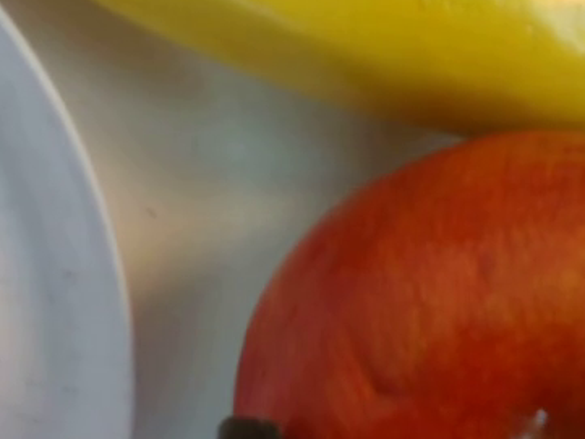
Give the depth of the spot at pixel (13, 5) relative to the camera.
approx. 6.5 inches
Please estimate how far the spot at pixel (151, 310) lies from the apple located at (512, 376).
approx. 3.3 inches
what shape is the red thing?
It's rounded, like a ball.
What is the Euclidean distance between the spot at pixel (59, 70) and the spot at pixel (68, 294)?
approx. 1.5 inches
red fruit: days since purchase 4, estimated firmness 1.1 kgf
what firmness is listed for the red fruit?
1.1 kgf
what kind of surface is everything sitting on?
A pale, plain surface
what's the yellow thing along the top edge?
Looks like a banana, only partly in view
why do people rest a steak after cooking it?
Resting lets the juices settle back into the meat so fewer run out when it's cut.
